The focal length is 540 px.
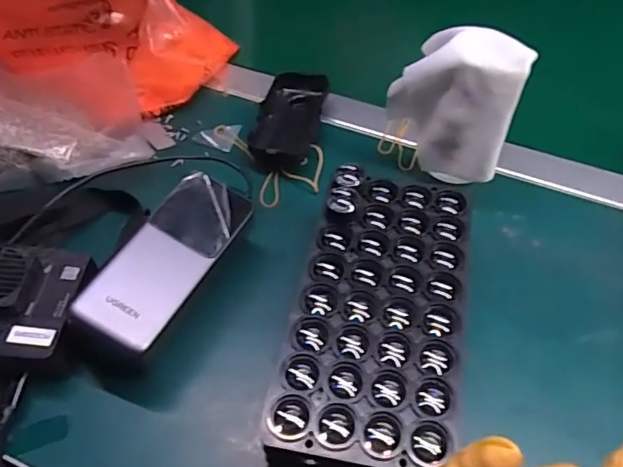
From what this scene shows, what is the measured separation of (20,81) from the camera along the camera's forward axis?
17.61 inches

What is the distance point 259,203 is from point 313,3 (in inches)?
30.17

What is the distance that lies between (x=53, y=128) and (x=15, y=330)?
177mm

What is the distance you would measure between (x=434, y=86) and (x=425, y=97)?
1.2cm

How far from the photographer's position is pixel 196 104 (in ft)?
1.68

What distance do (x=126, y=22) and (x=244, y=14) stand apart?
70.9 centimetres

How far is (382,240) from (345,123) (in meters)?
0.17

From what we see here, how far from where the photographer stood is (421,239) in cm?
34.8

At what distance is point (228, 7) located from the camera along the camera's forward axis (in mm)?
1053

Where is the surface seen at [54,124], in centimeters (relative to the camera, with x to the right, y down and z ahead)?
(-20.2, -8.6, 43.9)

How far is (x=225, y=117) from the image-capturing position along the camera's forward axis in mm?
500

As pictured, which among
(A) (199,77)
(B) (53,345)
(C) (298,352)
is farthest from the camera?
(A) (199,77)

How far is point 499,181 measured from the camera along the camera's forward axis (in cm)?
45.5

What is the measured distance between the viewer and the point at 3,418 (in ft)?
1.06

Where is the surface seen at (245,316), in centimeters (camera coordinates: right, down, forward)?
(-4.6, 5.9, 38.8)

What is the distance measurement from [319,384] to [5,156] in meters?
0.30

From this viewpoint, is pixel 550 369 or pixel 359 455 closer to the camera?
pixel 359 455

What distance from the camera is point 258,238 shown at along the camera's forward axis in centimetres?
42.1

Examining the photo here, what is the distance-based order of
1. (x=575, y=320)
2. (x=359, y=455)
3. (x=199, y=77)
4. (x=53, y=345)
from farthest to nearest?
1. (x=199, y=77)
2. (x=575, y=320)
3. (x=53, y=345)
4. (x=359, y=455)

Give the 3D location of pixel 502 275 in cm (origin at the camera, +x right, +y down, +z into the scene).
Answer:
(14.7, 3.2, 40.7)

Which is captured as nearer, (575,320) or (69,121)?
(575,320)

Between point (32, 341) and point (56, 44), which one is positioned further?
point (56, 44)

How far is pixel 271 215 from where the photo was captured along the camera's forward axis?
434 millimetres
